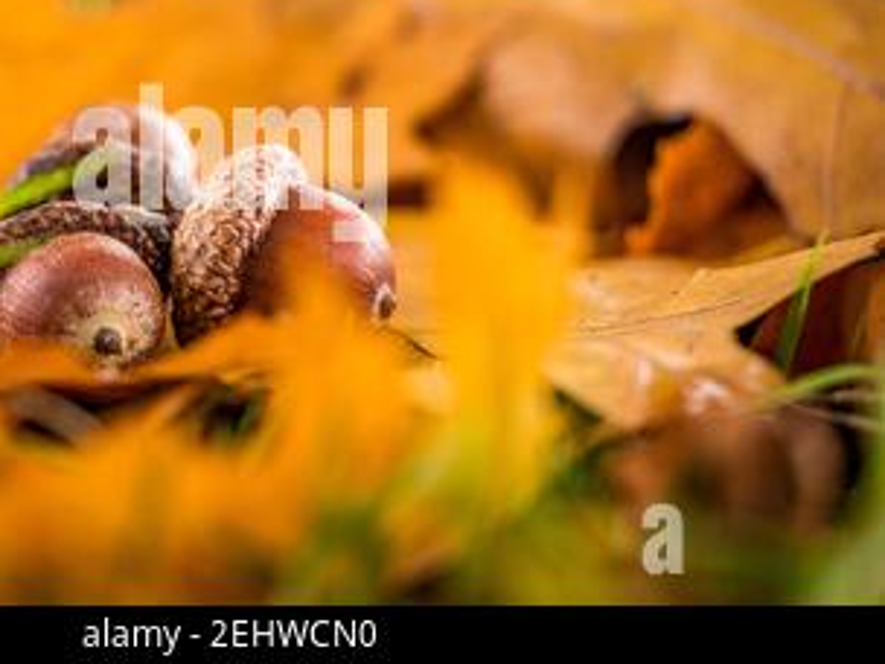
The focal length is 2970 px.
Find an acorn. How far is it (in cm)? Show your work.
Location: (269, 243)
Edge pixels: (173, 251), (382, 234)
Size in pixels = √((382 − 173)² + (251 − 234)²) = 210 px
Physical size ≈ 2.1 cm
Depth = focal length × physical size / size in pixels = 2970 × 2.1 / 210 = 29.7 cm
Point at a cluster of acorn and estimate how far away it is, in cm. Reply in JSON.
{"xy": [161, 246], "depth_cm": 30.3}
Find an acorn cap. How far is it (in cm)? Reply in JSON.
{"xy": [48, 228], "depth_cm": 29.9}
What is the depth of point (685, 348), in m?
0.281
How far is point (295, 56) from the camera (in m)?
0.403
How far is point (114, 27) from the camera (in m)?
0.386
